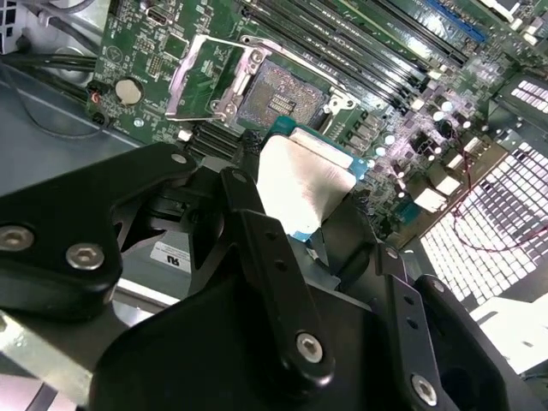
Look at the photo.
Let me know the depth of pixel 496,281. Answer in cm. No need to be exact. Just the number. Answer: 22
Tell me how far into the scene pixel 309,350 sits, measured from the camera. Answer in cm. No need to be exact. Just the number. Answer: 6
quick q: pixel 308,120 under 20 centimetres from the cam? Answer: no
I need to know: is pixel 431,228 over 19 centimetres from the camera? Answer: yes
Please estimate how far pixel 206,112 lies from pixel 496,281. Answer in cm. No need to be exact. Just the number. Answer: 25
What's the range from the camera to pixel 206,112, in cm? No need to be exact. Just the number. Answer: 28
